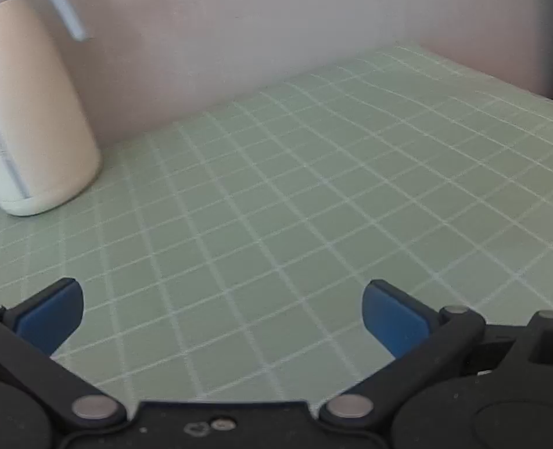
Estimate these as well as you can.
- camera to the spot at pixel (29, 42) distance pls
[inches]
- 12.4 in.
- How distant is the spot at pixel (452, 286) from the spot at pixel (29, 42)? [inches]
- It's about 15.0 in.
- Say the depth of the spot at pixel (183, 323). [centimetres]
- Depth: 24.6 cm.
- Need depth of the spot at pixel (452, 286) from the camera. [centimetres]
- Roughly 22.7 cm from the viewpoint.
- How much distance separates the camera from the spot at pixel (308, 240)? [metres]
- About 0.286 m.
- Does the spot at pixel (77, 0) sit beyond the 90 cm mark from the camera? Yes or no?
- no
